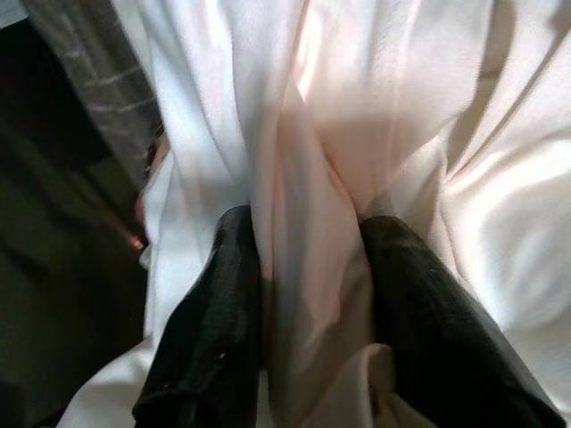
(1) whats closer to the camera the spot at (256,414) or the spot at (508,143)
(A) the spot at (256,414) (B) the spot at (508,143)
Solution: (A)
(2) From where this photo was taken, how far away is the spot at (370,251)?
(A) 7.8 centimetres (B) 2.8 centimetres (C) 4.7 centimetres (D) 1.7 centimetres
Solution: (A)
(3) Please report the distance between the lens and the spot at (434,241).
(A) 8.6 centimetres (B) 5.0 centimetres (C) 2.9 centimetres (D) 15.0 centimetres
Solution: (A)
(4) Straight-line distance, the spot at (256,414) to the spot at (434,241)?
(A) 5.5 centimetres (B) 19.4 centimetres (C) 10.3 centimetres (D) 2.9 centimetres
Solution: (A)
